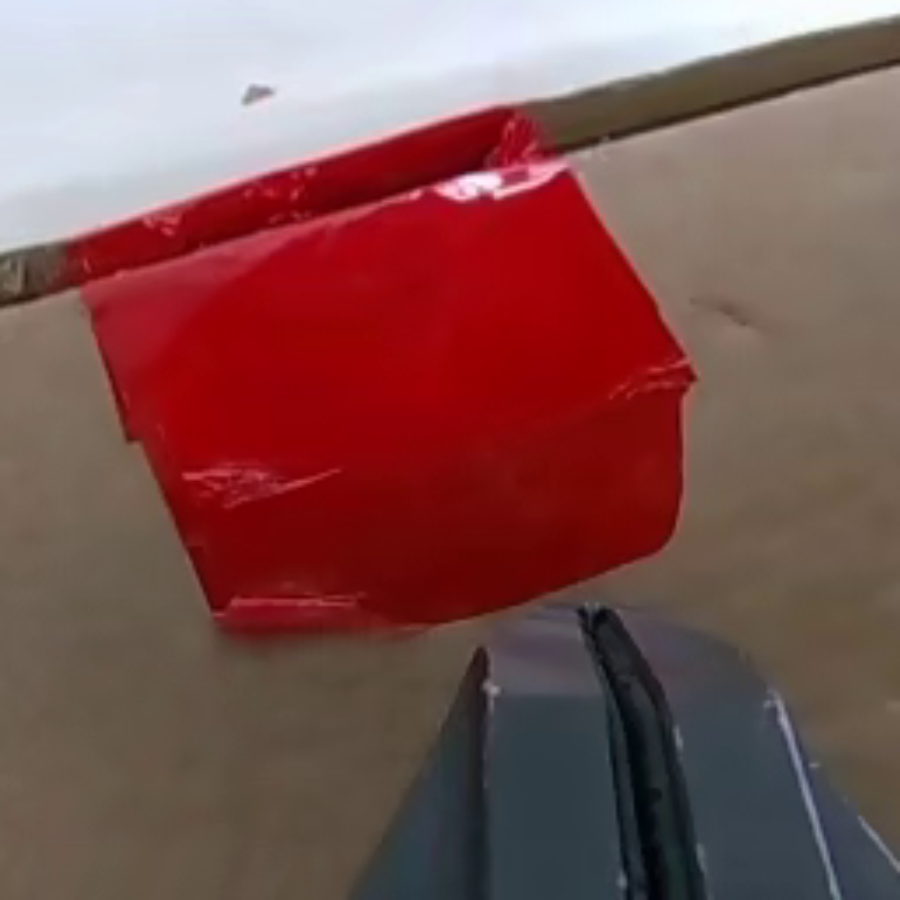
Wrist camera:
(1) How wide is the red tape at x=386, y=407, for grasping purposes? A rough figure will do. Write numbers in words.
Solution: Four centimetres
(2) Quick one: depth of the red tape at x=386, y=407? A rough figure will do. Write numbers in words.
Solution: Eleven centimetres
